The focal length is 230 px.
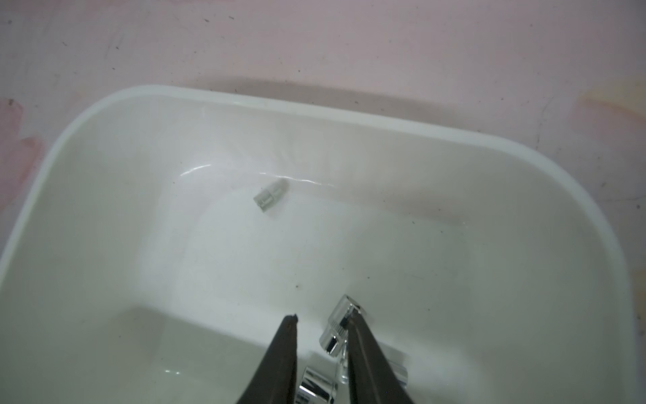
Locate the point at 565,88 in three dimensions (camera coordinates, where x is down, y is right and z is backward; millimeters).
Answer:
(-73, 175, -160)

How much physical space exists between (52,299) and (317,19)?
24.4 cm

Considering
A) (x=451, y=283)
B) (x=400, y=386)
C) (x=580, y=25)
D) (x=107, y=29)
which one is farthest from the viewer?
(x=107, y=29)

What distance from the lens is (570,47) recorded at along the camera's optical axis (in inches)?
6.51

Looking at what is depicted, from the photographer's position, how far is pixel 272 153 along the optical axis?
0.481ft

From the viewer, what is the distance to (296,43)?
18.7 cm

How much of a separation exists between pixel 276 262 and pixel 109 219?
10.3 cm

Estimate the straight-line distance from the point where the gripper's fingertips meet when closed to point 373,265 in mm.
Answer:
63

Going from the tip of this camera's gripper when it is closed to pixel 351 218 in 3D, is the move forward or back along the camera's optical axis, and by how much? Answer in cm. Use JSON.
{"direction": "forward", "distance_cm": 5.9}

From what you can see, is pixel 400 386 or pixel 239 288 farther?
pixel 239 288

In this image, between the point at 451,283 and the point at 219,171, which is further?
the point at 219,171

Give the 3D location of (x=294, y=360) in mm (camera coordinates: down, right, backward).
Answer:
(56, -9, -84)

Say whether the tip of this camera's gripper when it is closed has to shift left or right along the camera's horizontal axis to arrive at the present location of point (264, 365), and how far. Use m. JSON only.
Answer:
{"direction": "left", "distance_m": 0.017}

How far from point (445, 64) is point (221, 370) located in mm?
256

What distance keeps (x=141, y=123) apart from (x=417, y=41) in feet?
0.647

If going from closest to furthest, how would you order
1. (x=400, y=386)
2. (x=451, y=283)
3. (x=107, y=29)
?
(x=400, y=386) → (x=451, y=283) → (x=107, y=29)

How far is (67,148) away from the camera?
0.359ft

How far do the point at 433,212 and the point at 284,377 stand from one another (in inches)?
4.93

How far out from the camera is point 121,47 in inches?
8.06

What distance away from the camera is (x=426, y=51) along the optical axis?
0.575 ft

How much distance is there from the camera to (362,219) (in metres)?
0.153

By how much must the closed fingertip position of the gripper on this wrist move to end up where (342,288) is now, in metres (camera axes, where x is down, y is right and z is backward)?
(0.003, 0.015, -0.051)

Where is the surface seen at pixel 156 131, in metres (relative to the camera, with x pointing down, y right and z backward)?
(-0.036, -0.093, -0.130)

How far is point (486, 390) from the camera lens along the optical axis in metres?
0.131

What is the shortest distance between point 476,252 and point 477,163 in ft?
0.222

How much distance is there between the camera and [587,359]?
83mm

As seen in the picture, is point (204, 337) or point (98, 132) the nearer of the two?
point (98, 132)
